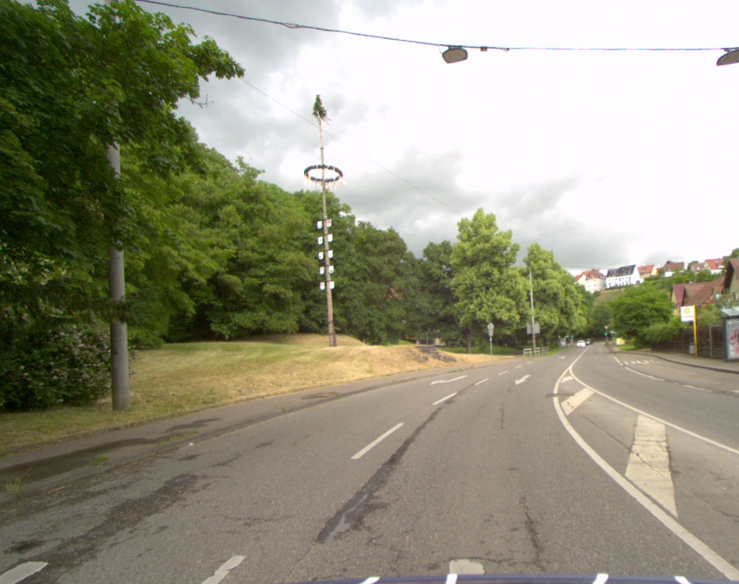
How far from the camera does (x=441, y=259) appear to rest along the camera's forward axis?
62.8 metres

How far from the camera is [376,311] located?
60.2 m

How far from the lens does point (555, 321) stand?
54678 millimetres

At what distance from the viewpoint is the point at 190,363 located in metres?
21.5

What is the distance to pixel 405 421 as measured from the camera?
389 inches

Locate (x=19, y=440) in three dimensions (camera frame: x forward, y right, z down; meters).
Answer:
(9.03, -6.12, 2.73)

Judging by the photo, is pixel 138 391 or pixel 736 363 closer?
pixel 138 391

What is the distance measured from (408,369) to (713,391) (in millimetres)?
16071

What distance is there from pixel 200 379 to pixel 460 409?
9.92 m

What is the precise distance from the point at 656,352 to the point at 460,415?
35878 mm

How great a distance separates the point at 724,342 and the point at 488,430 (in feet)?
73.3

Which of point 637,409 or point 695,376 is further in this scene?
point 695,376

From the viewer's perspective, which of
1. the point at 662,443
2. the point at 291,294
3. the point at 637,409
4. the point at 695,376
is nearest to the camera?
the point at 662,443

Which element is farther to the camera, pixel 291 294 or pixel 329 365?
pixel 291 294

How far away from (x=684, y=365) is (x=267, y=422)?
23.2 meters

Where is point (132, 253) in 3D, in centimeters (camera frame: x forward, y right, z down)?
(995, -447, -66)

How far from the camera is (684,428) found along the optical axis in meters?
7.08

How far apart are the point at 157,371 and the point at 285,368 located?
5.01 metres

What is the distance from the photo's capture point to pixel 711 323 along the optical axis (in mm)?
23174

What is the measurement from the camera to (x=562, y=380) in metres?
17.5

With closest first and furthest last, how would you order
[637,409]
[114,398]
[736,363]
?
[637,409] < [114,398] < [736,363]

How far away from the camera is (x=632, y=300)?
4417cm

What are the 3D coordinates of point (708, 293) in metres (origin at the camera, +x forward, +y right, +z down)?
(65.18, 56.15, -0.35)
